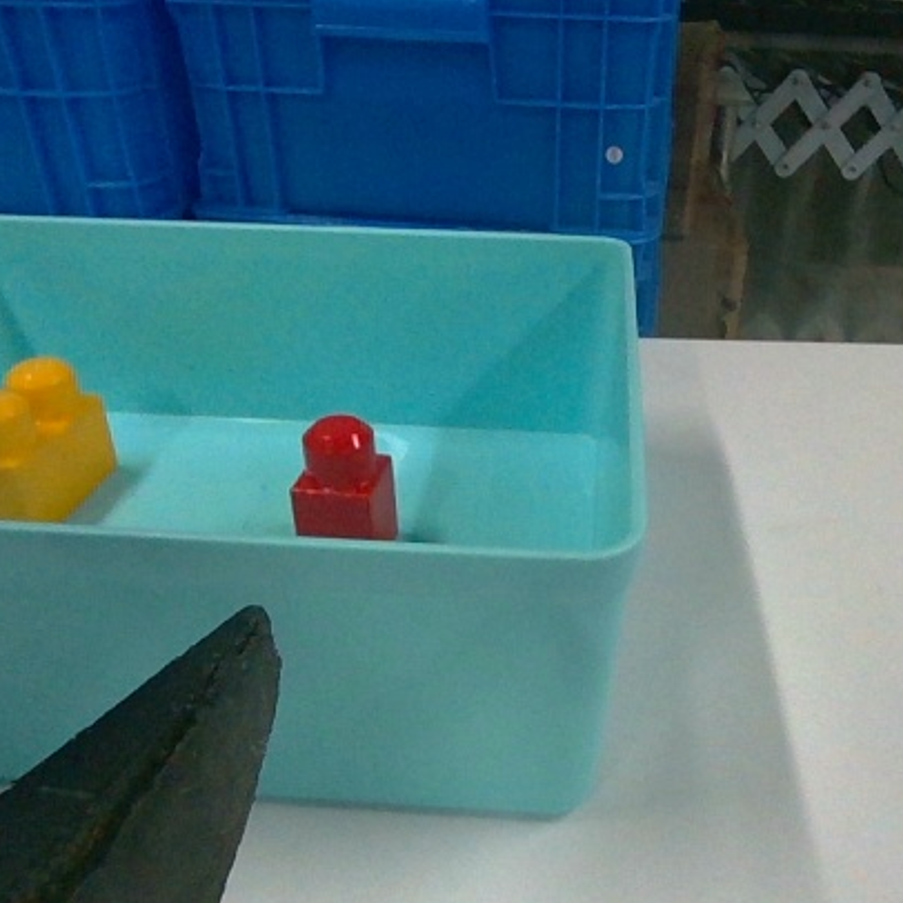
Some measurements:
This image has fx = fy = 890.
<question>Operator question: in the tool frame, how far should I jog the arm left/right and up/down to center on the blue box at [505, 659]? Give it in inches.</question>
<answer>The in-plane displacement from the gripper axis to the blue box at [505, 659] amounts to 1 in to the left and 3 in down.</answer>
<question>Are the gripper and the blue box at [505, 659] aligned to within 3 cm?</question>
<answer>No</answer>
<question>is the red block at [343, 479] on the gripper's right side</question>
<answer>No</answer>
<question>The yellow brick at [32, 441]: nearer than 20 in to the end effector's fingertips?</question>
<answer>Yes</answer>
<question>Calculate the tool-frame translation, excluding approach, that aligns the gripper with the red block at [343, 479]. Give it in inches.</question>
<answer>In the gripper's frame, pointing the fingers straight at the red block at [343, 479] calls for a shift of 4 in to the left and 4 in down.</answer>
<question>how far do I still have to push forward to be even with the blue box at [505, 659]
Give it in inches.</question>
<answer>The axial distance from the jaws to the blue box at [505, 659] is 3 in.</answer>
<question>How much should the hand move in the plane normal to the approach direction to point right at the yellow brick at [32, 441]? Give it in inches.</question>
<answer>Aligning the claw with the yellow brick at [32, 441] in gripper coordinates takes 9 in to the left and 4 in down.</answer>
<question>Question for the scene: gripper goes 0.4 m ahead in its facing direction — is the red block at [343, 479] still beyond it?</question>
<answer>No</answer>
